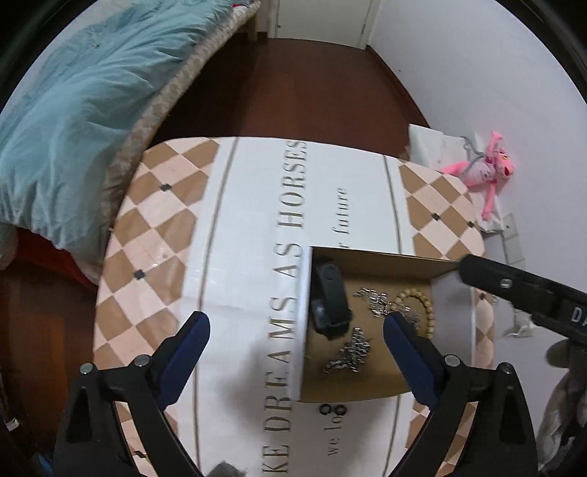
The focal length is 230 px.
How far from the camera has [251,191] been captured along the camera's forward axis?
0.270 m

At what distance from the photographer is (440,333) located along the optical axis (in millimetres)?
213

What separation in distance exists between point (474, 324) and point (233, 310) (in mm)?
252

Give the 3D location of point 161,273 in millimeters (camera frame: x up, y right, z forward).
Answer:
(-28, -152, 224)

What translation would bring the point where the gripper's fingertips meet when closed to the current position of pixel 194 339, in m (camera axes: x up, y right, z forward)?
(-0.007, -0.047, -0.039)

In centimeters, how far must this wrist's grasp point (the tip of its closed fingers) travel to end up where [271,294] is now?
10.4

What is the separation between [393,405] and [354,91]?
1.498 m

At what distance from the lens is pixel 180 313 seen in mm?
212

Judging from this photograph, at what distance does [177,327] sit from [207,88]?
4.452 feet

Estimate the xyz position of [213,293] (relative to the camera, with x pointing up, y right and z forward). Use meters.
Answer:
(-0.047, -0.086, 0.224)

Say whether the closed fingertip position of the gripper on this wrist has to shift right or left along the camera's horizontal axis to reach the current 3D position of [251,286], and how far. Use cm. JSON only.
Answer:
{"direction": "left", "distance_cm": 4.5}

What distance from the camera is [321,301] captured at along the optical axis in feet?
0.724

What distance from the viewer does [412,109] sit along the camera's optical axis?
1.071 metres

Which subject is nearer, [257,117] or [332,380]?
[332,380]

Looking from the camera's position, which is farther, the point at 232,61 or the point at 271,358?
the point at 232,61

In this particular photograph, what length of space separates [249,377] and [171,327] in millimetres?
99

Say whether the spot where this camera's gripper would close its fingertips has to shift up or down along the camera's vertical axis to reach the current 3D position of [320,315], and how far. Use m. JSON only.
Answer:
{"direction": "down", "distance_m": 0.031}

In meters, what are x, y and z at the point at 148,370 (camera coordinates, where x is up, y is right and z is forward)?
(-0.044, -0.053, 0.060)

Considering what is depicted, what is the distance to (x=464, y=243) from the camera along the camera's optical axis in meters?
0.280

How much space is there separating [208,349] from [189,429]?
4.11 inches

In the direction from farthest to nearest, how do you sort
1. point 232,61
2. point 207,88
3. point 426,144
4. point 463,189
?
point 232,61
point 207,88
point 426,144
point 463,189

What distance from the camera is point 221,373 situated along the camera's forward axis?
19.6 centimetres

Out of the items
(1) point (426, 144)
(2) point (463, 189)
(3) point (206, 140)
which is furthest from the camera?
(1) point (426, 144)

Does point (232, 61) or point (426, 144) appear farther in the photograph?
point (232, 61)

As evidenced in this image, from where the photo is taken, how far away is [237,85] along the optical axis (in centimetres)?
102.6

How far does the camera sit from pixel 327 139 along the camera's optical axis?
91.6cm

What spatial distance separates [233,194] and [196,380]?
0.721ft
